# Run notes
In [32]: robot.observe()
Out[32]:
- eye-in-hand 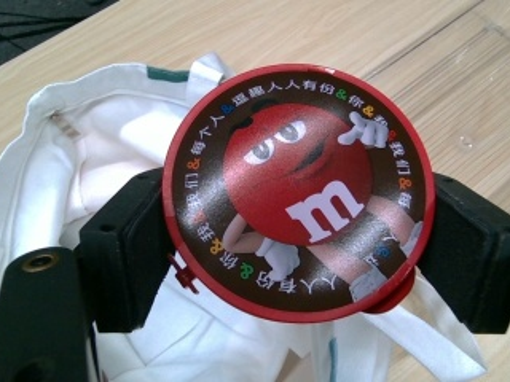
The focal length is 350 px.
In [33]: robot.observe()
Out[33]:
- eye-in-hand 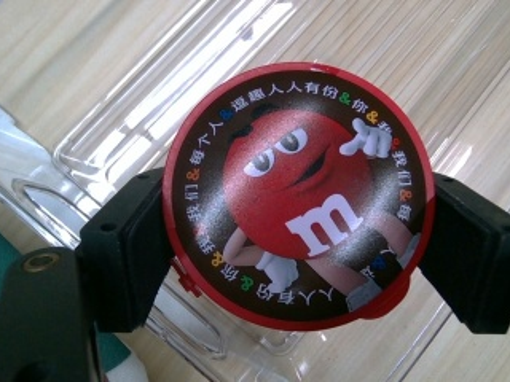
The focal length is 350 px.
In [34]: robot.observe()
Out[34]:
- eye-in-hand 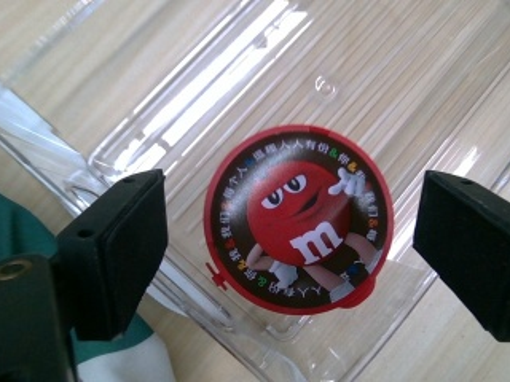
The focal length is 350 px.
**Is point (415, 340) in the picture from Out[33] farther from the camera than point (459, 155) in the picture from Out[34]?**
Nope.

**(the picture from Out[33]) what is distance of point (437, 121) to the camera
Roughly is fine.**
19 centimetres.

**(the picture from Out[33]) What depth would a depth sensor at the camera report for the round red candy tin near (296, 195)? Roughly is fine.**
9 centimetres.

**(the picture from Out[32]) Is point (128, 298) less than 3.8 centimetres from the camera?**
Nope.

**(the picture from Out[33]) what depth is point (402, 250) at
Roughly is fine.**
8 centimetres.

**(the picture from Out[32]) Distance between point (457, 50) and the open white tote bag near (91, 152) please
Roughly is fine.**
37 centimetres.

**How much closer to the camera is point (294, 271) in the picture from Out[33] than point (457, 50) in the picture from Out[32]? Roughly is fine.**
26 centimetres.

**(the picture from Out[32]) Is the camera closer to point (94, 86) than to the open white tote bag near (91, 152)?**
Yep.

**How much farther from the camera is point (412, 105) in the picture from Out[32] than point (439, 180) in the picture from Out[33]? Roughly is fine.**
23 centimetres.

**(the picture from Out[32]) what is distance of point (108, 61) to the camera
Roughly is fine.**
36 centimetres.

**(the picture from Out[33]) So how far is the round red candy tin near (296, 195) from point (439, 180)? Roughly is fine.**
4 centimetres.

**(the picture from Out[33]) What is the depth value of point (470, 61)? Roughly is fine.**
19 centimetres.

